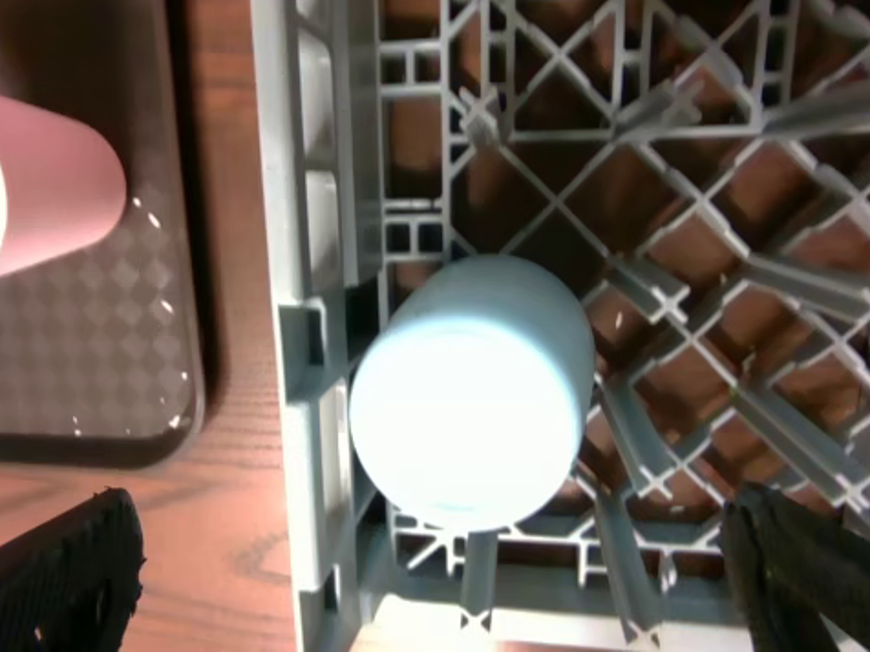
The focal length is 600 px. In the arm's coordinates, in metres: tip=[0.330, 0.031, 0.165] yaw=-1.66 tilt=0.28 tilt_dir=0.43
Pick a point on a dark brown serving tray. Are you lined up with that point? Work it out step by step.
Dark brown serving tray: pixel (79, 395)
Going straight down, the gripper lands at: (448, 433)
Gap right in the picture ≈ -0.204 m
Gap up in the picture ≈ -0.043 m, ignoring height (the point only appears above the landing spot because of the viewpoint)
Picture right, in the arm's axes = (cos(yaw), sin(yaw)) = (cos(-1.66), sin(-1.66)) = (-0.089, -0.996)
Picture up, in the arm's axes = (-sin(yaw), cos(yaw)) = (0.996, -0.089)
Move = gap right * picture right + gap up * picture up = -0.204 * (-0.089, -0.996) + (-0.043) * (0.996, -0.089) = (-0.025, 0.207) m
Goal = tip + move = (0.330, 0.031) + (-0.025, 0.207) = (0.305, 0.238) m
Distance to move = sqrt((-0.025)^2 + 0.207^2) = 0.209 m
Lined up (within 0.02 m)? 0.209 >= 0.02, so no
